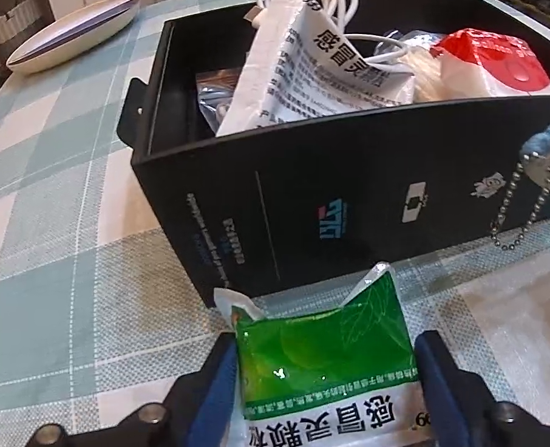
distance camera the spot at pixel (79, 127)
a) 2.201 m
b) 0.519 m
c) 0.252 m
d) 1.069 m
c)
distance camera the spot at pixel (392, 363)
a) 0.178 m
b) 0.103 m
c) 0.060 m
b)
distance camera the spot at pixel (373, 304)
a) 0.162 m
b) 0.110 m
b)
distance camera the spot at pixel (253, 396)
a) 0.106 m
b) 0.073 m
a)
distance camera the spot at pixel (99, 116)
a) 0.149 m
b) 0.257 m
b)
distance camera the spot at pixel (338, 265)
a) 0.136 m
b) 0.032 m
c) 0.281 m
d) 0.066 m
a)
